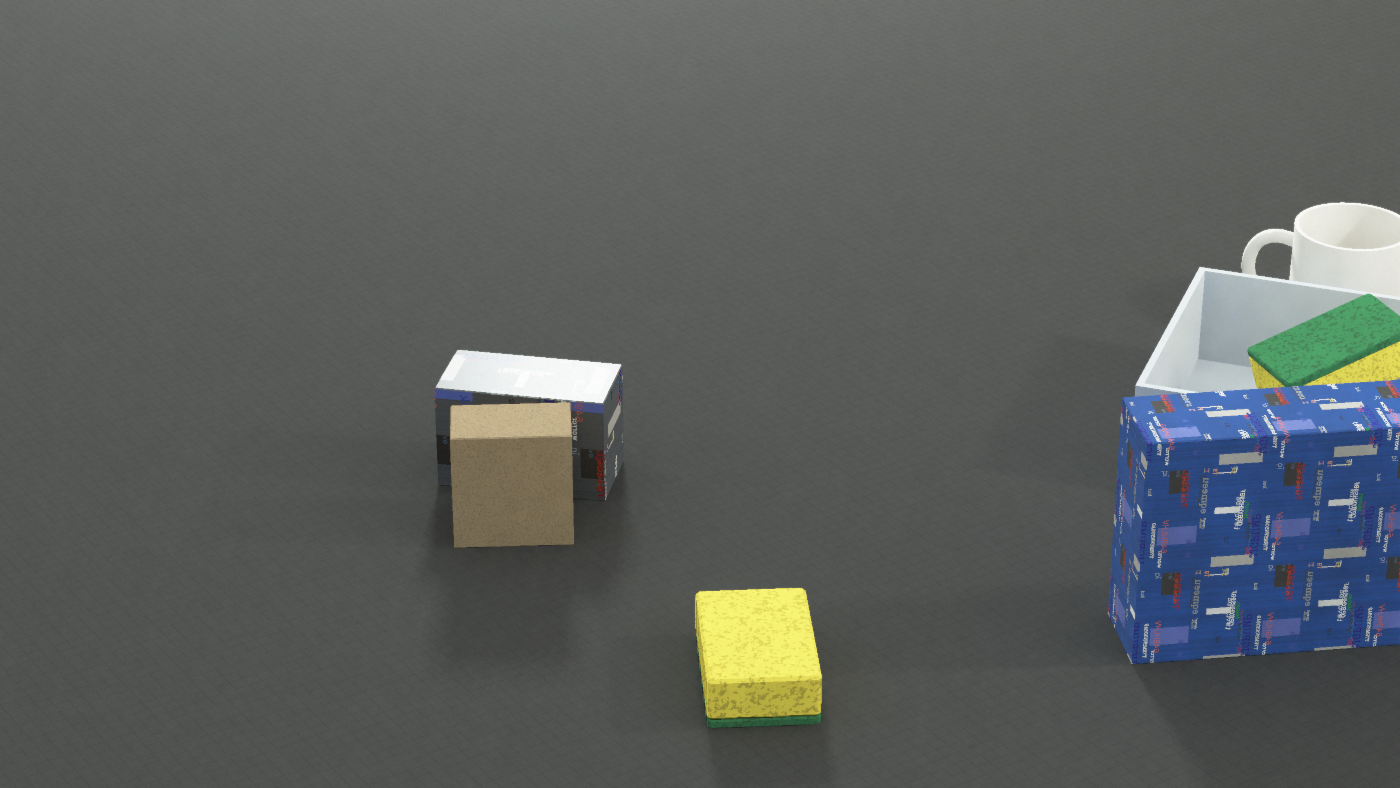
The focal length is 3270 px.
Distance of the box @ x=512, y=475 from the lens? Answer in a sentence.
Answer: I'd say 2.15 metres.
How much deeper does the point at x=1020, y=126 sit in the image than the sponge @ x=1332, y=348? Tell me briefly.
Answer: Close to 0.58 metres.
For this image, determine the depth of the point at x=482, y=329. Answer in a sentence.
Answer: It's about 2.47 metres away.
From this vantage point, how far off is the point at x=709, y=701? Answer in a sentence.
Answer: That's 1.97 metres.
